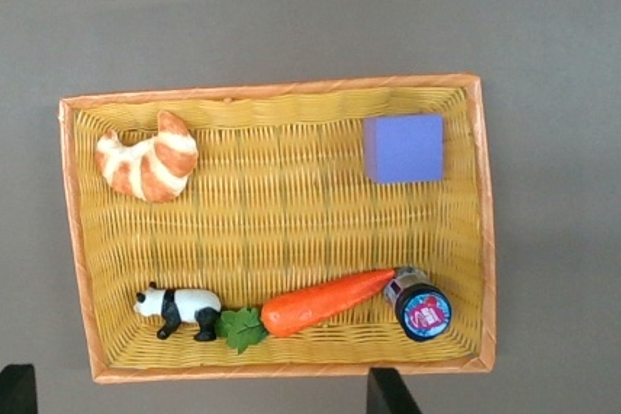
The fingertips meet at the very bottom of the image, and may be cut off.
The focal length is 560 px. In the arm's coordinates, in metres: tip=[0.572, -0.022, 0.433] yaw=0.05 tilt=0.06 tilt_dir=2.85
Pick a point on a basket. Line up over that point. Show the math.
Basket: at (279, 214)
Going straight down, the gripper lands at: (252, 219)
Gap right in the image ≈ 0.028 m
Gap up in the image ≈ 0.005 m
Image right, in the arm's axes = (cos(yaw), sin(yaw)) = (cos(0.05), sin(0.05)) = (0.999, 0.050)
Image up, in the arm's axes = (-sin(yaw), cos(yaw)) = (-0.050, 0.999)
Move = gap right × image right + gap up × image up = 0.028 × (0.999, 0.050) + 0.005 × (-0.050, 0.999) = (0.028, 0.006) m
New position = tip + move = (0.572, -0.022) + (0.028, 0.006) = (0.600, -0.016) m
Length of the move = √(0.028² + 0.006²) = 0.029 m
Lined up before moving (within 0.02 m)? 0.029 ≥ 0.02, so no
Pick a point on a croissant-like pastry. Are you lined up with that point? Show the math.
Croissant-like pastry: at (150, 170)
Going straight down, the gripper lands at: (252, 219)
Gap right in the image ≈ -0.096 m
Gap up in the image ≈ 0.054 m
Image right, in the arm's axes = (cos(yaw), sin(yaw)) = (cos(0.05), sin(0.05)) = (0.999, 0.050)
Image up, in the arm's axes = (-sin(yaw), cos(yaw)) = (-0.050, 0.999)
Move = gap right × image right + gap up × image up = -0.096 × (0.999, 0.050) + 0.054 × (-0.050, 0.999) = (-0.099, 0.049) m
New position = tip + move = (0.572, -0.022) + (-0.099, 0.049) = (0.473, 0.027) m
Length of the move = √((-0.099)² + 0.049²) = 0.110 m
Lined up (within 0.02 m)? 0.110 ≥ 0.02, so no
